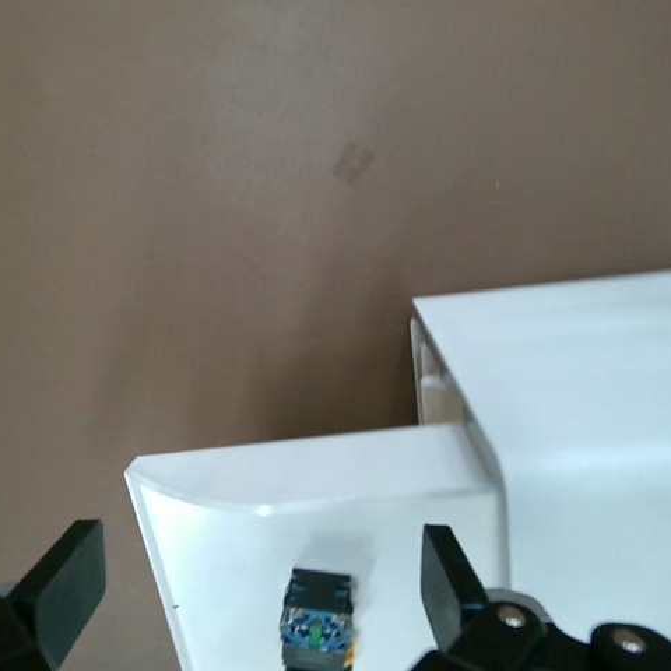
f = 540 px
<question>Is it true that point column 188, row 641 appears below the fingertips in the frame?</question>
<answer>Yes.</answer>
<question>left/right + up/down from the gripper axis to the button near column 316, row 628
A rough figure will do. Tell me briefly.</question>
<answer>It's 2 cm to the right and 10 cm down.</answer>
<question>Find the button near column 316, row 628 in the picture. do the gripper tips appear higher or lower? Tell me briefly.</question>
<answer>In the picture, the gripper tips appear higher than the button near column 316, row 628.</answer>
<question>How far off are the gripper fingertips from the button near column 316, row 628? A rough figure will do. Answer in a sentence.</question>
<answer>The fingertips are 14 cm from the button near column 316, row 628.</answer>
